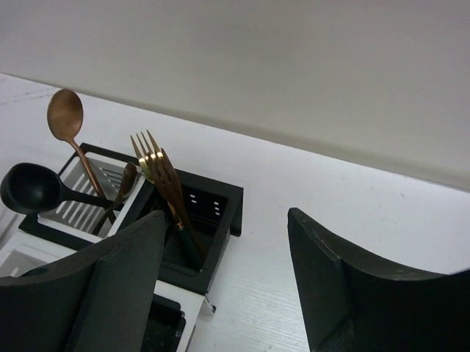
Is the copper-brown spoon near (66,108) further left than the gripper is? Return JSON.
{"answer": true}
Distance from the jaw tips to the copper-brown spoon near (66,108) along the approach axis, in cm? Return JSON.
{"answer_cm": 16.0}
